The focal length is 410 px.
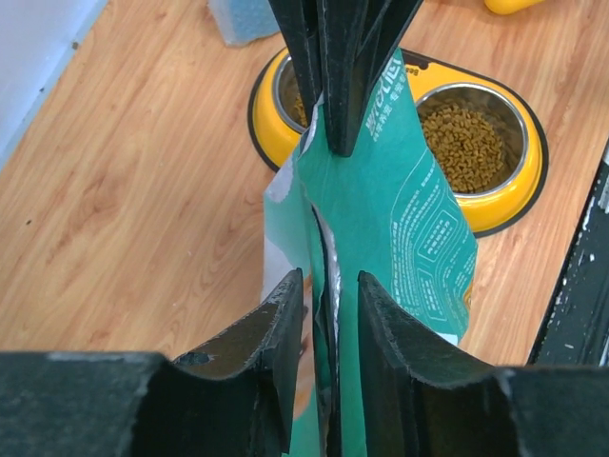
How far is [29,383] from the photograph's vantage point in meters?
0.035

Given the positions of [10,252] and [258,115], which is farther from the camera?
[10,252]

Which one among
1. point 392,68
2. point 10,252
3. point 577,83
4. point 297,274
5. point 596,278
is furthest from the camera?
point 10,252

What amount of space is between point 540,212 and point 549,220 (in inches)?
0.51

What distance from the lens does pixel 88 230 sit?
542 millimetres

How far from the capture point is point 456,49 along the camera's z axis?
52.5cm

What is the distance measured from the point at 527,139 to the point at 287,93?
0.940 ft

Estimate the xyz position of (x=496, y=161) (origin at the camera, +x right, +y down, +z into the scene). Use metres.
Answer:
(0.227, -0.079, 0.470)

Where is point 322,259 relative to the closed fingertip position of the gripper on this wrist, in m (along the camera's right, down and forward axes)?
(-0.003, -0.008, -0.009)

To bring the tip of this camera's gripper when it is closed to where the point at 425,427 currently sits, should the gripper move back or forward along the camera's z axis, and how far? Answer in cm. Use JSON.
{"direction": "back", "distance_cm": 9.7}

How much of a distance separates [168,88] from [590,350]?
0.611 metres

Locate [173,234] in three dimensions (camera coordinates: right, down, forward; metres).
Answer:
(-0.162, 0.008, 0.525)

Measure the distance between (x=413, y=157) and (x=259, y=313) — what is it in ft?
0.443

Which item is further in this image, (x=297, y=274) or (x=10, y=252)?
(x=10, y=252)

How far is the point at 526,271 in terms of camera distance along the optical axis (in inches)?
17.86

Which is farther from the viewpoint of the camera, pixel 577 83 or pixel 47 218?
pixel 47 218

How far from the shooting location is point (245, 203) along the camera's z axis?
52.0 cm

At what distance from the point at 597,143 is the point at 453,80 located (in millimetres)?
195

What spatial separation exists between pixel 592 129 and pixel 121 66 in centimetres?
62.5

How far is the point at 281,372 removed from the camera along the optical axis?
0.087 m

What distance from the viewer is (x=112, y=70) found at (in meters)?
0.590

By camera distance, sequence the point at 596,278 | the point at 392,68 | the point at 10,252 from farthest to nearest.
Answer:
the point at 10,252
the point at 596,278
the point at 392,68

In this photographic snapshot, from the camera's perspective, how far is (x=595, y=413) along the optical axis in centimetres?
3.0

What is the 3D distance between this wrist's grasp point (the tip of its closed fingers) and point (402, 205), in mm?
84

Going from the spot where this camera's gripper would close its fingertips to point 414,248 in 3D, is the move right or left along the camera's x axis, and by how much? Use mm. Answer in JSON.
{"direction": "right", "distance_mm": 54}

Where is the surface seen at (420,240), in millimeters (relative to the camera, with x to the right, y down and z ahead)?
(68, 7, 236)

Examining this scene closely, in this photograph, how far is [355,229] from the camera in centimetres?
17.8
